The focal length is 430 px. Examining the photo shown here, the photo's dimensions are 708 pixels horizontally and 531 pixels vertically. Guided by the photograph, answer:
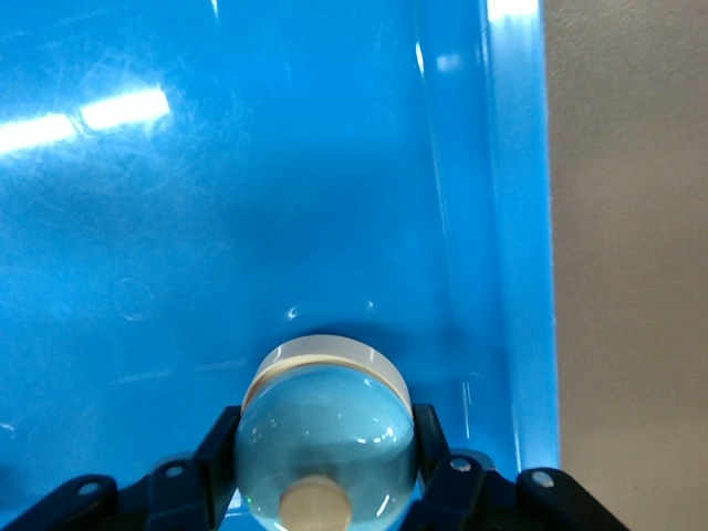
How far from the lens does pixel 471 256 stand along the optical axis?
135 mm

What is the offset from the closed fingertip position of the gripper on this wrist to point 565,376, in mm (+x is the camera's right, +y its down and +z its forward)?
(92, -18, 0)

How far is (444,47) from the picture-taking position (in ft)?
0.393

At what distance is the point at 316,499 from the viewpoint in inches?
4.41

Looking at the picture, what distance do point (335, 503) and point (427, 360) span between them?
0.063m

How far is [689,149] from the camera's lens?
135mm

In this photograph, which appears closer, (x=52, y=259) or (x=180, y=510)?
(x=180, y=510)

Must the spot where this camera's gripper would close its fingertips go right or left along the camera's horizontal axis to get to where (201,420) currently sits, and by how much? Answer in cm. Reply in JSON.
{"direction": "left", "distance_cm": 5.2}

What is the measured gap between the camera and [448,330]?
154mm

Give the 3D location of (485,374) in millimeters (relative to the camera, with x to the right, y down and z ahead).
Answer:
(45, 37, 148)

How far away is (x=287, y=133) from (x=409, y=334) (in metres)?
0.081

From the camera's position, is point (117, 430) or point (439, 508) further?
point (117, 430)

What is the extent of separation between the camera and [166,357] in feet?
0.535

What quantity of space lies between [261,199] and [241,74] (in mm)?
38

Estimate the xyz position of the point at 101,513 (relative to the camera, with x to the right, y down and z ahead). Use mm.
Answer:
(-60, 58, 100)

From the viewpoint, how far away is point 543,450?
0.467 feet

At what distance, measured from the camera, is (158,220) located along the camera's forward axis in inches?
5.69

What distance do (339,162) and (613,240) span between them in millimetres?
97

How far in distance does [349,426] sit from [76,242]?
0.113 metres

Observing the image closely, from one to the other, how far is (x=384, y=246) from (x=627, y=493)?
15.6 centimetres

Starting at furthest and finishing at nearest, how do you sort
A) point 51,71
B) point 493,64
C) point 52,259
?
point 52,259 > point 51,71 > point 493,64

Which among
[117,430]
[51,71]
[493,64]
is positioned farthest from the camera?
[117,430]

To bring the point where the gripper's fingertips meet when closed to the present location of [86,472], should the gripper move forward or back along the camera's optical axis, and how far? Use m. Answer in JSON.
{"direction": "forward", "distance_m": 0.020}

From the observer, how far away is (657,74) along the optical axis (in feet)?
0.420

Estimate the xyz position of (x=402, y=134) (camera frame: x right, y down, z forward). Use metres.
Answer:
(0.014, -0.041, 0.131)

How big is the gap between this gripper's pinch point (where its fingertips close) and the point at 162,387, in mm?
67

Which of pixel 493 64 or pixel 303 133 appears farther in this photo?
pixel 303 133
